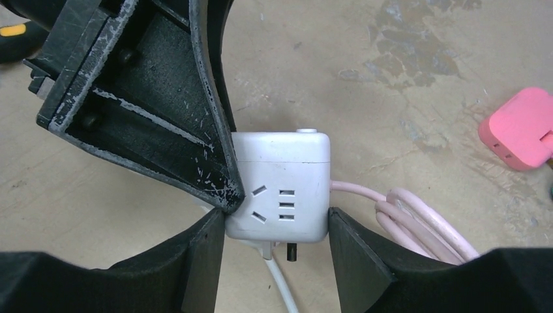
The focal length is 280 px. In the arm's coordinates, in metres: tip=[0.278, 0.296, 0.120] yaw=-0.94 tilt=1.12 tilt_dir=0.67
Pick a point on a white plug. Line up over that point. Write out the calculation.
White plug: at (283, 159)
Going straight down, the gripper lands at: (278, 210)
Offset right in the picture ~ 0.004 m
Offset up in the picture ~ 0.023 m
Picture right, in the arm's axes = (cos(yaw), sin(yaw)) = (cos(-0.94), sin(-0.94)) = (0.590, -0.808)
Picture up, in the arm's axes = (-sin(yaw), cos(yaw)) = (0.808, 0.590)
Move = offset right * picture right + offset up * picture up = 0.004 * (0.590, -0.808) + 0.023 * (0.808, 0.590) = (0.021, 0.010) m
Target = tip + move = (0.278, 0.296) + (0.021, 0.010) = (0.299, 0.306) m
Length of the move = sqrt(0.021**2 + 0.010**2) = 0.023 m
Already lined up (within 0.02 m)? 0.023 >= 0.02, so no
